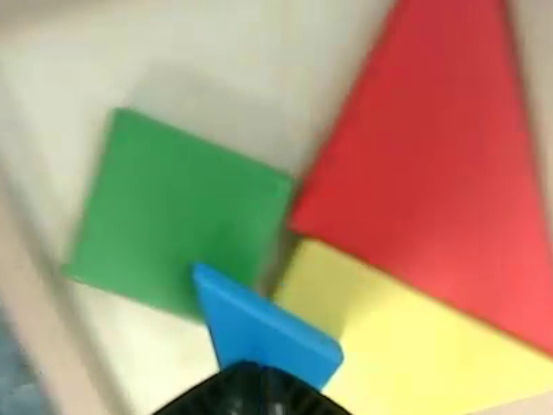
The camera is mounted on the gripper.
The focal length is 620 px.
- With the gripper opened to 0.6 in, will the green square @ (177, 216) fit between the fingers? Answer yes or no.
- No
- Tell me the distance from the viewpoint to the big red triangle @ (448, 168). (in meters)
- 0.120 m
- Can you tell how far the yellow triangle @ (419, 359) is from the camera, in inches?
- 5.2 in
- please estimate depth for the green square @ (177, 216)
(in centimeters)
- 11.8 cm
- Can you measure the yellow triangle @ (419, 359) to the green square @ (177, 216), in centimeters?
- 5.9 cm
